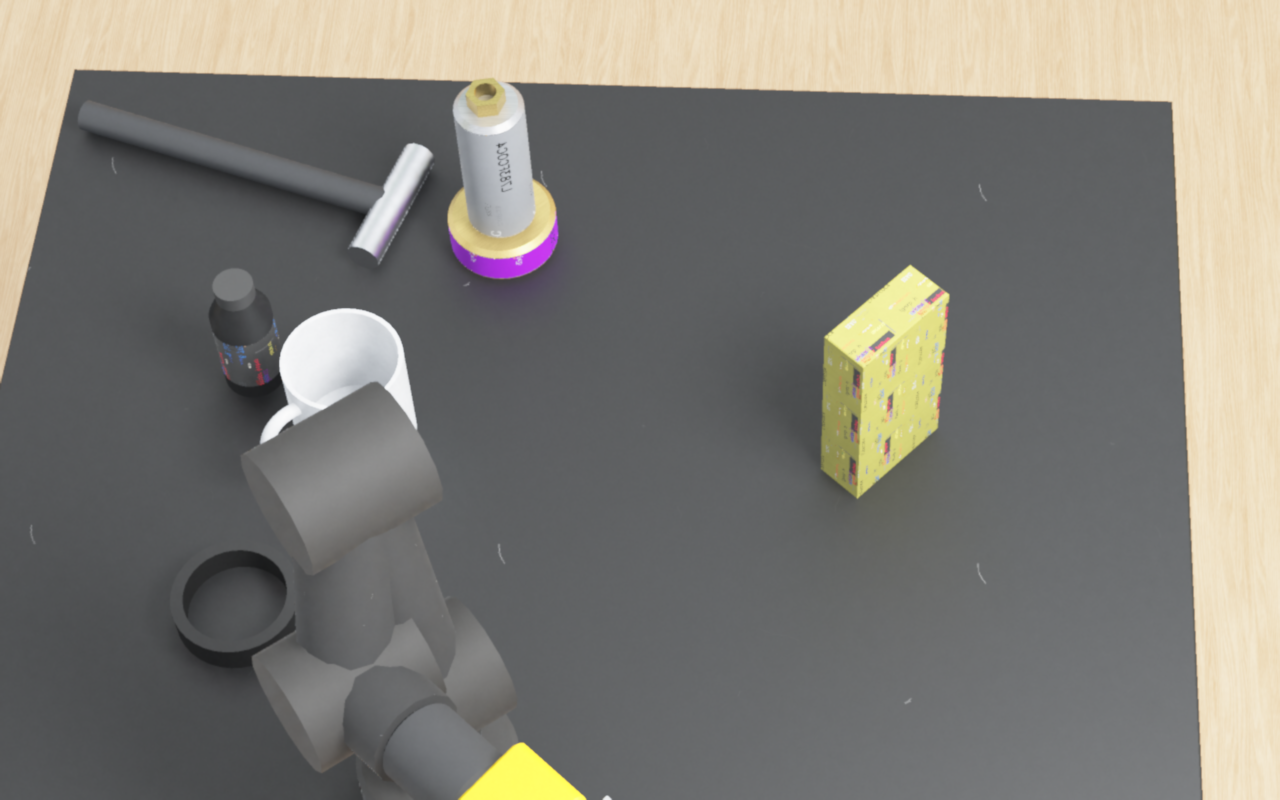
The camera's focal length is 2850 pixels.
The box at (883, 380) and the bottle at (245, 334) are 0.48 m apart.
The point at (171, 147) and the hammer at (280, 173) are 0.10 m apart.
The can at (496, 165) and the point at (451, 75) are 1.35 m apart.
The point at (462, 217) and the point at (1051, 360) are 0.47 m apart.
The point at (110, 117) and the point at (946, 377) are 0.71 m apart.
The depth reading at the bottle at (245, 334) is 2.12 m.
